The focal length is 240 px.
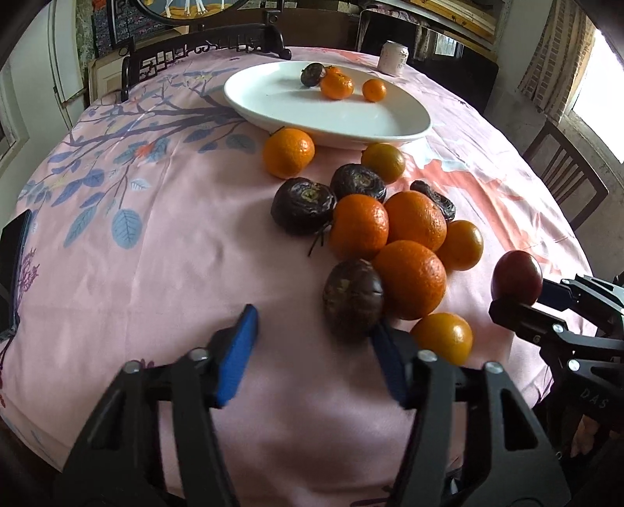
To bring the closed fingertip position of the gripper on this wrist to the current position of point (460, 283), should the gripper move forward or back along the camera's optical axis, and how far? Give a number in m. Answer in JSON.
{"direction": "forward", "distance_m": 0.021}

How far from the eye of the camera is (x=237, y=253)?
145 millimetres

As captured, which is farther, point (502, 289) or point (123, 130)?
point (123, 130)

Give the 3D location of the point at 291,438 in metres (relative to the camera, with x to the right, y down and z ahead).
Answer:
(-0.010, 0.091, 0.087)

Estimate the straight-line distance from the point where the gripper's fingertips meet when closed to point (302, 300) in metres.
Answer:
0.008

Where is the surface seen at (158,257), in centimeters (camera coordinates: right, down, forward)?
(-10.1, 0.7, 13.4)

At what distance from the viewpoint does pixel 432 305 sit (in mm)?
106

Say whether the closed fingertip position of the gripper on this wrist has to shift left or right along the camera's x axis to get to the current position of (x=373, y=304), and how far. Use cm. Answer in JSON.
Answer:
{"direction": "right", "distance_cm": 2.7}

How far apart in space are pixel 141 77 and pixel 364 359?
0.630 meters

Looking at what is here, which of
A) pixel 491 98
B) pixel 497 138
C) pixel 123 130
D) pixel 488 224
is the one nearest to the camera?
pixel 488 224

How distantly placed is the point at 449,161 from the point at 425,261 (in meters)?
0.206

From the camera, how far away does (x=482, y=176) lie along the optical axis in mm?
239

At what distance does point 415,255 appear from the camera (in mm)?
111

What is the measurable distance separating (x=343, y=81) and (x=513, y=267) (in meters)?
0.282

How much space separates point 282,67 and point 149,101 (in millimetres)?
230

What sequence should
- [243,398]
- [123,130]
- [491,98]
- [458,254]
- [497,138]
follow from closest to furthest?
[243,398] < [458,254] < [123,130] < [497,138] < [491,98]

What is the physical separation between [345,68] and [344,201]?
324 millimetres

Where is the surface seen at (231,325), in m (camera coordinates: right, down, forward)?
(-0.043, 0.042, 0.119)

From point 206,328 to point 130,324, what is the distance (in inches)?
2.04

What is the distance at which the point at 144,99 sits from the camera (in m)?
0.283

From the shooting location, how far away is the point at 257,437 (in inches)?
3.34

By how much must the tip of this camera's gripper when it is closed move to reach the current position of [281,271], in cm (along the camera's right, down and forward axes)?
(-1.8, -2.0, 1.1)

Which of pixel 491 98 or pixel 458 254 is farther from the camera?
pixel 491 98

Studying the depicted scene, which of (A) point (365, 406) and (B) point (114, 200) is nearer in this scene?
(A) point (365, 406)

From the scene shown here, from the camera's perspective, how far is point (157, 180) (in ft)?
0.560

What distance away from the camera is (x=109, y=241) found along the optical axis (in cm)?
13.3

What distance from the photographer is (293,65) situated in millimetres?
299
